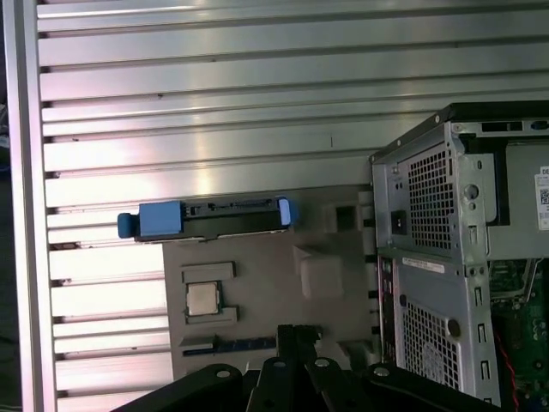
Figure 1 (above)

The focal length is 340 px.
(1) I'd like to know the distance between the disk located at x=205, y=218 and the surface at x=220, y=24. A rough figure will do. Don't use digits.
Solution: two hundred seventy-four millimetres
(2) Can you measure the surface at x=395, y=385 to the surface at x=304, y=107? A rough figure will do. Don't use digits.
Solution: three hundred thirty-two millimetres
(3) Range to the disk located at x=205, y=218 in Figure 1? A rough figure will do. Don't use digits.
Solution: two hundred twenty-three millimetres
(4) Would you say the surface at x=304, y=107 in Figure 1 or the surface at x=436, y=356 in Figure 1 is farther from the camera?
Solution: the surface at x=304, y=107 in Figure 1
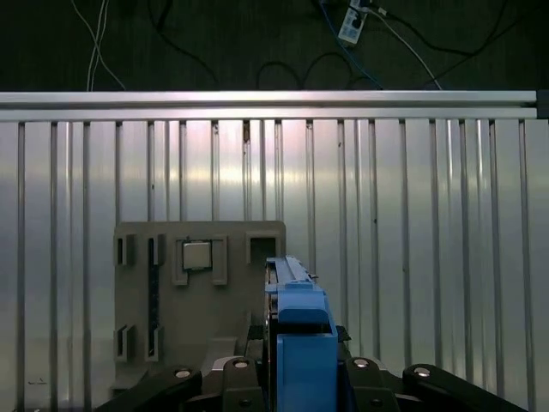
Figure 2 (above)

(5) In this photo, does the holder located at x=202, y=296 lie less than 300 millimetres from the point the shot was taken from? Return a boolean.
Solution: false
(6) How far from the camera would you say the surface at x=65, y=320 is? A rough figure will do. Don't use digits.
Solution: four hundred fifteen millimetres
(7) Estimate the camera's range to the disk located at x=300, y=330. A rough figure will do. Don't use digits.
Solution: one hundred twenty-one millimetres
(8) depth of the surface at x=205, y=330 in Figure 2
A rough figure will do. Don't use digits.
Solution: four hundred twelve millimetres
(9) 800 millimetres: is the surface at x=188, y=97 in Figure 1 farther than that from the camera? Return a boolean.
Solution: false
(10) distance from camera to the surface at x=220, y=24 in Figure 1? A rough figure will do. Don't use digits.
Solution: three hundred eighty-eight millimetres
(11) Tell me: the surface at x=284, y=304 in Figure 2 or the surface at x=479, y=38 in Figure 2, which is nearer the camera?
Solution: the surface at x=284, y=304 in Figure 2
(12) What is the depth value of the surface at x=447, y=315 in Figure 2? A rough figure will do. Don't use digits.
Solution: four hundred thirty millimetres
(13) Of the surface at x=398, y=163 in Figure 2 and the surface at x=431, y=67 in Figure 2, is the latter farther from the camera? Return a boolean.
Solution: true
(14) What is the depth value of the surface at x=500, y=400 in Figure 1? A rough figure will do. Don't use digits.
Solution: two hundred nine millimetres
